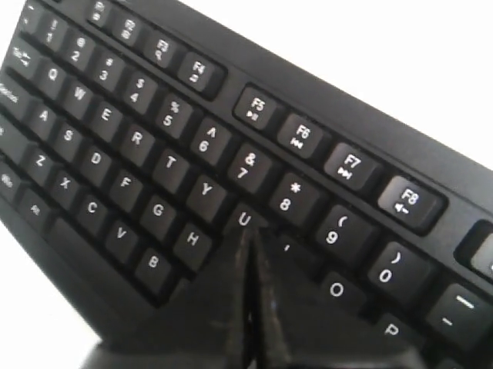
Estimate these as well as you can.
Prompt: What's the left-right and up-down distance between where the gripper is pointing and the keyboard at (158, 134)? Give it in cm. Format: JSON Use signs: + is right and down.
Response: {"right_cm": -3.7, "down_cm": -3.3}

Prompt: Tell me the distance between the camera and the keyboard. Give it in cm. Format: JSON
Response: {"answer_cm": 15.6}

